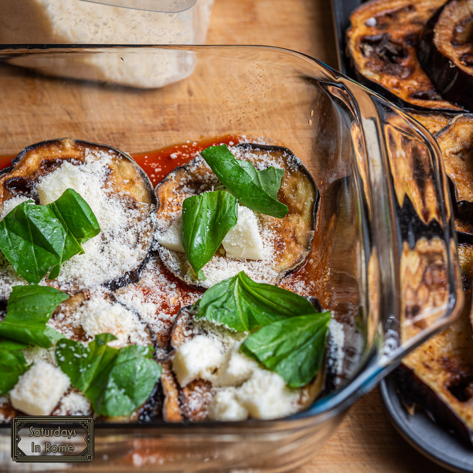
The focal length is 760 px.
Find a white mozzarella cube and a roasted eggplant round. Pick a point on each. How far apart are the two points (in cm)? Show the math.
White mozzarella cube: pixel (267, 396), depth ≈ 32.1 cm
Roasted eggplant round: pixel (271, 230), depth ≈ 40.2 cm
Offset in the image plane ≈ 7.1 cm
Depth offset = 40.2 − 32.1 = 8.1 cm
Straight-line distance = √(offset in the image plane² + depth offset²) = √(7.1² + 8.1²) = 10.8 cm
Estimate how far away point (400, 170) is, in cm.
36.6
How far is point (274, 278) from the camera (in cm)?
38.8
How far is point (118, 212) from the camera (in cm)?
40.2
